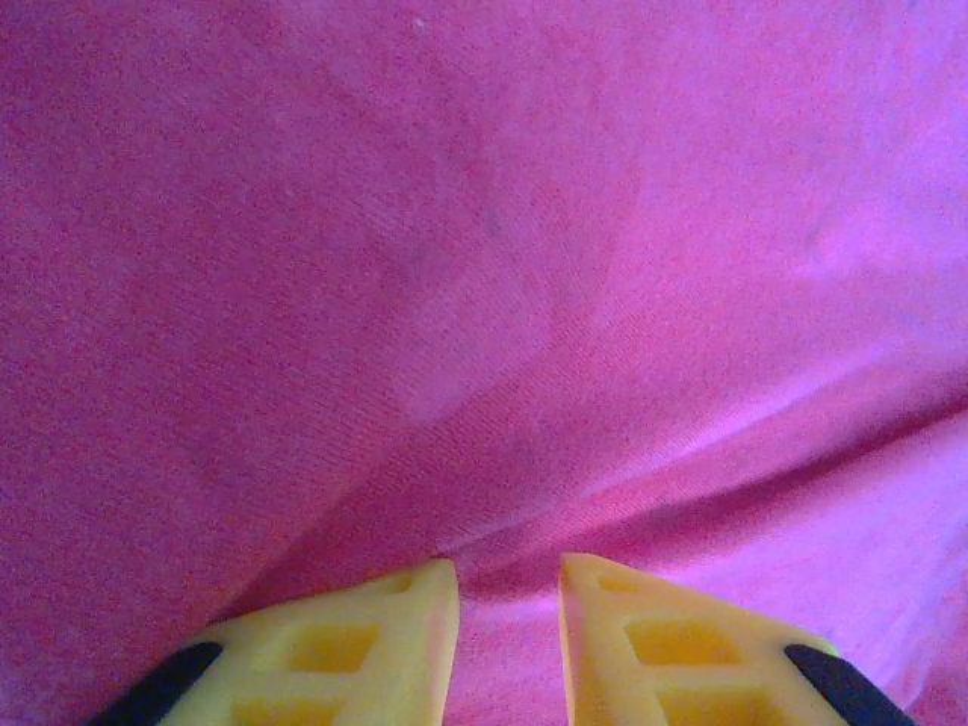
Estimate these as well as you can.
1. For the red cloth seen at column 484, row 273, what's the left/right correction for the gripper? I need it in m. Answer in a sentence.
The arm's lateral step to align the jaws with the red cloth seen at column 484, row 273 is 0.002 m to the left.
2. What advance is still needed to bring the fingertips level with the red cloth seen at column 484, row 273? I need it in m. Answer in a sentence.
The approach depth from the fingertips to the red cloth seen at column 484, row 273 is about 0.007 m.
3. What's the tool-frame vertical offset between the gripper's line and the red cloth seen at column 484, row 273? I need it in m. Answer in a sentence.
On the wrist cam picture, the red cloth seen at column 484, row 273 is away from where the fingers aim, vertically, by 0.049 m up.
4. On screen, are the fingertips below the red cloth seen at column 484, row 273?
Yes.
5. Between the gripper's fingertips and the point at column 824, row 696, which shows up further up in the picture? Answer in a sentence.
The gripper's fingertips are further up in the picture.
